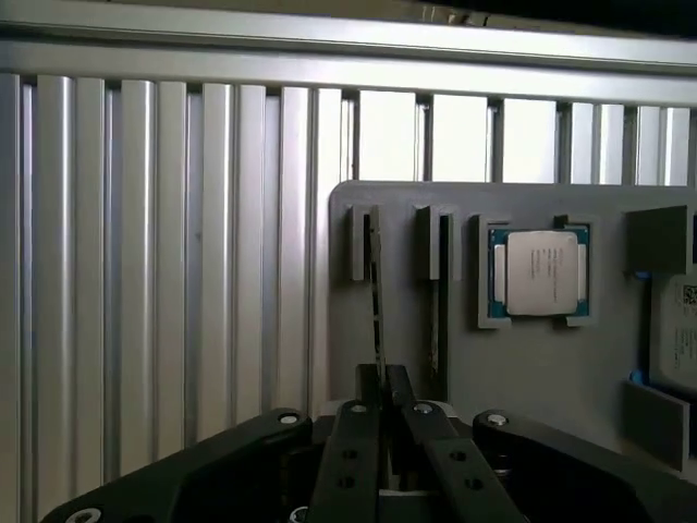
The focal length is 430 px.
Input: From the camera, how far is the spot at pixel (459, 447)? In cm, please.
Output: 9.0 cm
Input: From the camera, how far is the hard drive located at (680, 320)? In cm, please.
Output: 21.0 cm
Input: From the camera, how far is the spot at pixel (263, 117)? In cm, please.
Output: 22.4 cm
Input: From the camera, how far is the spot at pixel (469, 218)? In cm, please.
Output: 22.2 cm
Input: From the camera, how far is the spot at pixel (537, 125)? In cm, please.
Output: 23.6 cm
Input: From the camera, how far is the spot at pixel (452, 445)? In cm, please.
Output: 9.1 cm
